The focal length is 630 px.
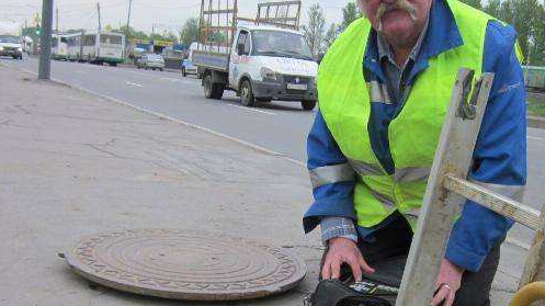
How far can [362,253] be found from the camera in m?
2.94

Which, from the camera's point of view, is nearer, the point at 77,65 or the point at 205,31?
the point at 205,31

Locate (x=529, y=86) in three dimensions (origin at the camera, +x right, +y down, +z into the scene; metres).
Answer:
(17.82, -4.65, 43.29)

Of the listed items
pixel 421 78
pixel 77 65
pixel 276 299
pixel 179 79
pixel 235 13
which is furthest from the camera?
pixel 77 65

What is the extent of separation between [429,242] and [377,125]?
2.90ft

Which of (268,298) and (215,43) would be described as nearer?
(268,298)

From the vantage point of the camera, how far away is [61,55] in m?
61.4

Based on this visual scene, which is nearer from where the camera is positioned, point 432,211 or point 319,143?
point 432,211

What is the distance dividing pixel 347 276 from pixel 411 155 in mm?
626

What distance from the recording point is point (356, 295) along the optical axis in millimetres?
2500

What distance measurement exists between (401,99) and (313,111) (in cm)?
1412

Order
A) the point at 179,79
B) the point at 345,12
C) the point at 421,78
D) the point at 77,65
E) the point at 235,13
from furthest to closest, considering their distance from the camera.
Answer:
the point at 345,12 → the point at 77,65 → the point at 179,79 → the point at 235,13 → the point at 421,78

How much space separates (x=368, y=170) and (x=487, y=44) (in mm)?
735

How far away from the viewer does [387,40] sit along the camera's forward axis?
2.65 metres

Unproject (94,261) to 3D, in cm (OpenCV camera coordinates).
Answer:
(-84, 51, 299)

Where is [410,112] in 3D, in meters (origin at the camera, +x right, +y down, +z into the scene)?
(0.54, -0.16, 2.45)

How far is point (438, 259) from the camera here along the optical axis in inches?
75.0

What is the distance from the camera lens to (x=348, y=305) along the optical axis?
2523 mm

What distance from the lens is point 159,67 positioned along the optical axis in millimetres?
49562

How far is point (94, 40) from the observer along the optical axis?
51.1 meters

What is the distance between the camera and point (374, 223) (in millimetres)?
2830

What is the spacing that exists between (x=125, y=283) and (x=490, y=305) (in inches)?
69.2

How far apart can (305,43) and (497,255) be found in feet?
47.3
